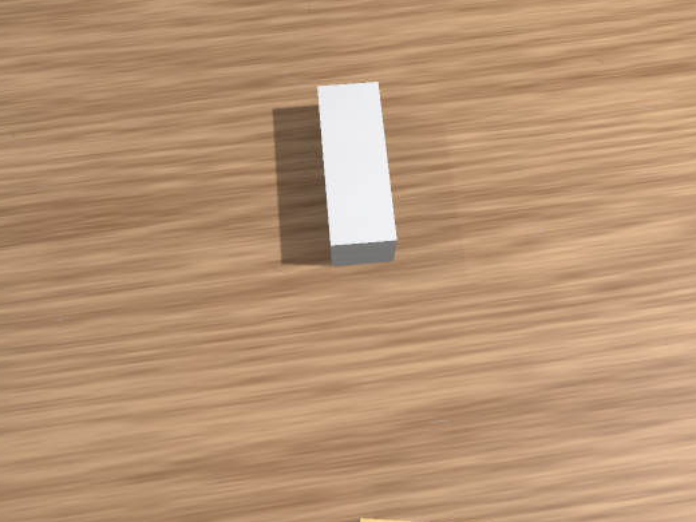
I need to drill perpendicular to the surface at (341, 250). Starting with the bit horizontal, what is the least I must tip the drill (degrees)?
1 deg
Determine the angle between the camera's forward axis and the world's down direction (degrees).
20 deg
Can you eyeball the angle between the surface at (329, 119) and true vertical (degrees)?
90 deg
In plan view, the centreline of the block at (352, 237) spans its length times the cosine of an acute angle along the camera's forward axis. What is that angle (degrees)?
5 deg
